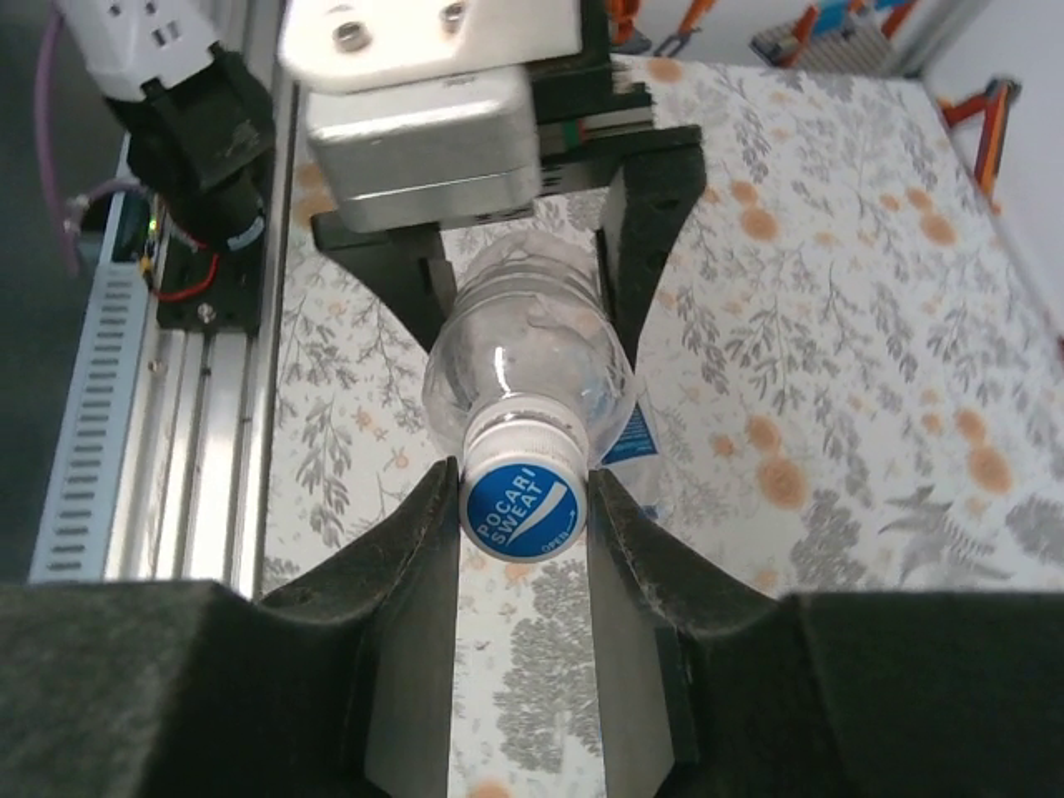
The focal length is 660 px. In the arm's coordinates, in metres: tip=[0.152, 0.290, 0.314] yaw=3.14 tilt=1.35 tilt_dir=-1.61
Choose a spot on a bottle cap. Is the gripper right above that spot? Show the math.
Bottle cap: pixel (522, 502)
Spot straight below the gripper: (527, 480)
Error right in the image ≈ -0.003 m
Error up in the image ≈ -0.008 m
Image right, in the arm's axes = (cos(yaw), sin(yaw)) = (cos(3.14), sin(3.14)) = (-1.000, 0.002)
Image up, in the arm's axes = (-sin(yaw), cos(yaw)) = (-0.002, -1.000)
Move = error right × image right + error up × image up = -0.003 × (-1.000, 0.002) + (-0.008) × (-0.002, -1.000) = (0.003, 0.008) m
Goal = tip + move = (0.152, 0.290) + (0.003, 0.008) = (0.155, 0.298) m
Distance to move = √(0.003² + 0.008²) = 0.009 m
Lined up (within 0.02 m)? 0.009 < 0.02, so yes
